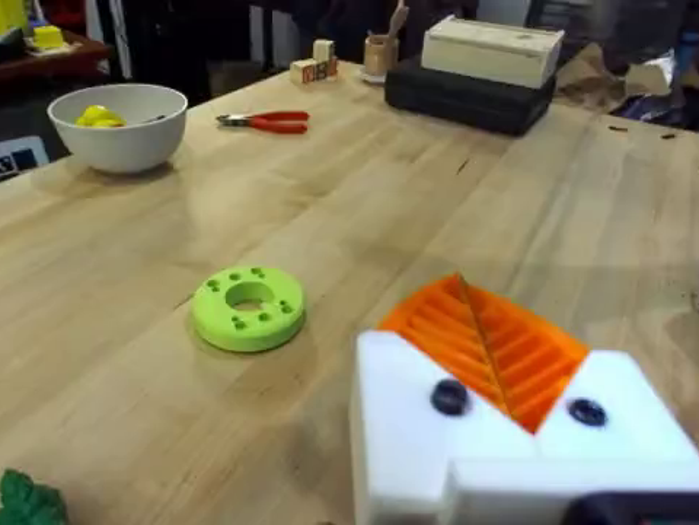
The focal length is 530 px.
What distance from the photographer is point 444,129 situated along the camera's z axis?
2.617 feet

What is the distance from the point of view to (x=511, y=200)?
24.42 inches

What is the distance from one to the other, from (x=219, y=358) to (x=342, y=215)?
0.774ft

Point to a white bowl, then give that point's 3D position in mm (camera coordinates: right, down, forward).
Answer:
(120,146), at (-245, -124, 560)

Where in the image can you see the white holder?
[424, 436]

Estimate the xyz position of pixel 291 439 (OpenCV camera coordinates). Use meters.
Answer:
(-0.037, 0.112, 0.335)

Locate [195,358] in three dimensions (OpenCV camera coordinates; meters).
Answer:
(-0.114, 0.070, 0.387)

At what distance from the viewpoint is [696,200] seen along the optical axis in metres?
0.646

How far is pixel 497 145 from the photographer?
0.758 meters

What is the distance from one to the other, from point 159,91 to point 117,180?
132 mm

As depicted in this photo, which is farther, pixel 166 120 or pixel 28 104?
pixel 28 104

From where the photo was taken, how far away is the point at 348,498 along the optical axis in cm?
30.6

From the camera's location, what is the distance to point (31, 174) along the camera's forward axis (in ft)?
1.993

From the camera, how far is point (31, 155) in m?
1.419

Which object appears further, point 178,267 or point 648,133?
point 648,133

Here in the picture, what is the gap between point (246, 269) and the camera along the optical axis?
446mm

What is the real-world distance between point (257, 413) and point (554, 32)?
78.4 cm

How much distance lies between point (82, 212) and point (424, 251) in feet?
1.168

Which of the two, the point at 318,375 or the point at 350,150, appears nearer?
the point at 318,375
